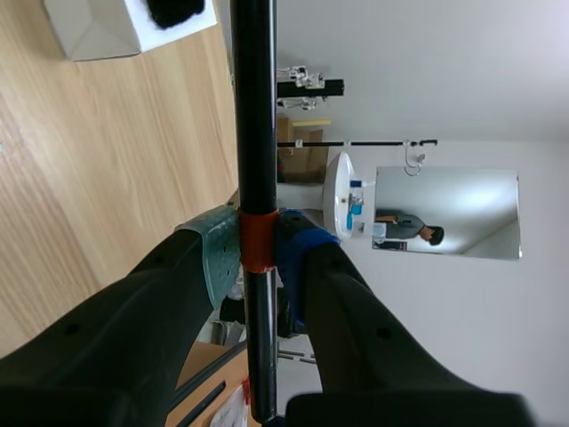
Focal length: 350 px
camera range to the spot at <473, 53>	1.7 metres.
viewer distance to the spot at <437, 154>	2.5 metres.
the spot at <431, 330> depth value	2.3 metres.
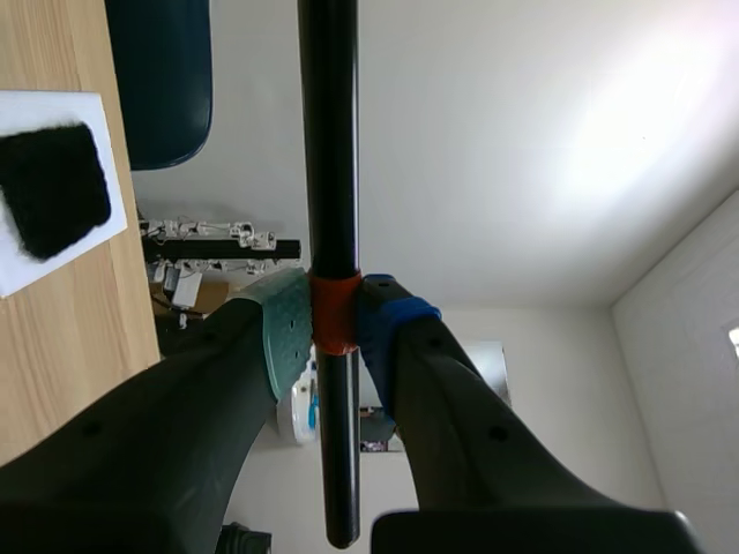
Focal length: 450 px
camera range to the black rod located at <329, 139>	0.1 metres.
viewer distance to the spot at <685, 358>	2.1 metres.
the spot at <285, 112> depth value	1.5 metres.
